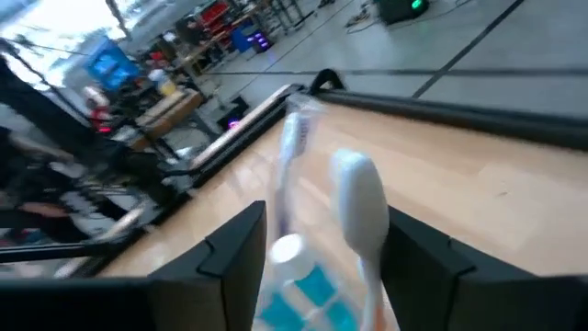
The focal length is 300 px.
- Give me the side offset to the toothbrush near column 360, row 205, measured from the fingertips. In centimeters, please. Digits only. Use signs: + is left.
= -0.9
- Homework: in the wrist camera image, how far above or below the gripper axis is the toothbrush near column 360, row 205? In centimeters, please. Digits only. Use signs: + is up.
= +1.5
